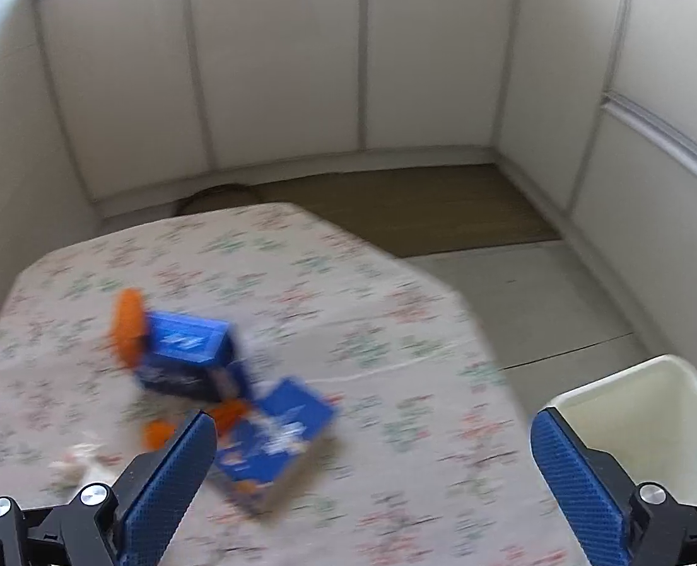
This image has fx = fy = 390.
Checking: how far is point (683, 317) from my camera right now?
roughly 477mm
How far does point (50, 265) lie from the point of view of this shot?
roughly 438mm
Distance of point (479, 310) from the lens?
roughly 711mm
